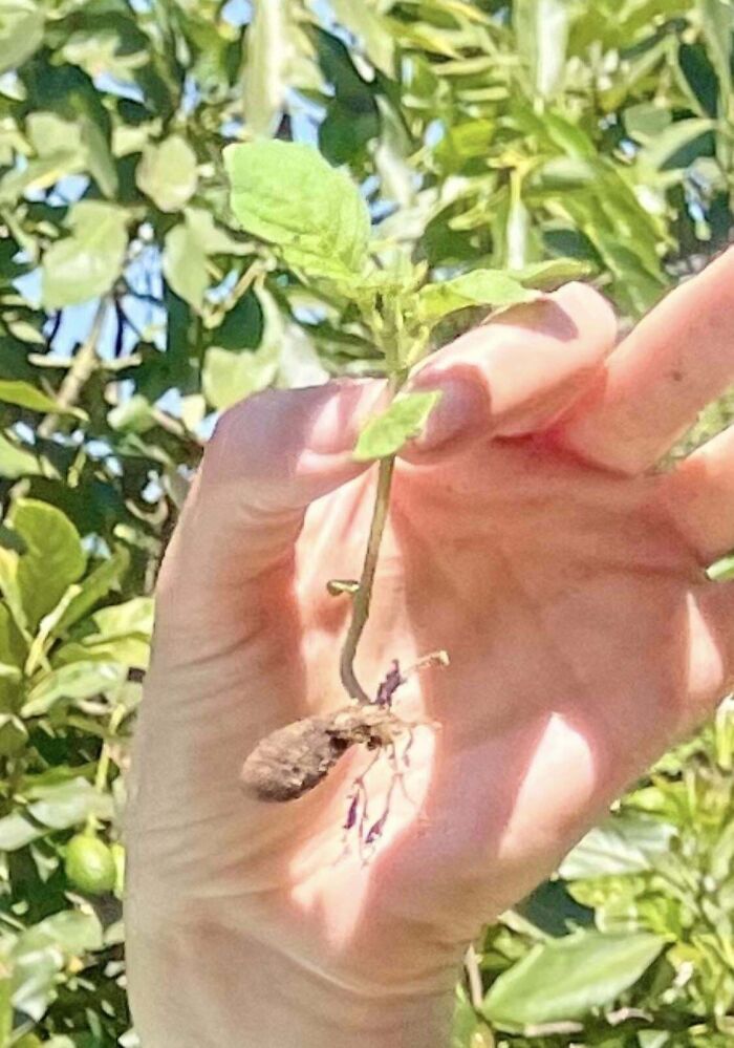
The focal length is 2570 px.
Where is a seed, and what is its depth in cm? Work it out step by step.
Position in the image: (314, 750)
Opposite edges: (242, 784), (391, 712)
Span in the image = √((391 − 242)² + (784 − 712)²) = 165 px
Real span ≈ 2.9 cm
Distance = focal length × real span / span in the image = 2570 × 2.9 / 165 = 45.2 cm
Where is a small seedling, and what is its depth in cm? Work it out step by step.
Position in the image: (403, 335)
Opposite edges: (350, 828), (355, 188)
Span in the image = √((355 − 350)² + (828 − 188)²) = 640 px
Real span ≈ 10.4 cm
Distance = focal length × real span / span in the image = 2570 × 10.4 / 640 = 41.8 cm
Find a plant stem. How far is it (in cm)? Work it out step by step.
Position in the image: (368, 569)
Opposite edges: (349, 694), (400, 373)
Span in the image = √((400 − 349)² + (694 − 373)²) = 325 px
Real span ≈ 5.5 cm
Distance = focal length × real span / span in the image = 2570 × 5.5 / 325 = 43.5 cm
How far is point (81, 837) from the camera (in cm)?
61.5
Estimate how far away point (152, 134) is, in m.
0.628
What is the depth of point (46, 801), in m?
0.601
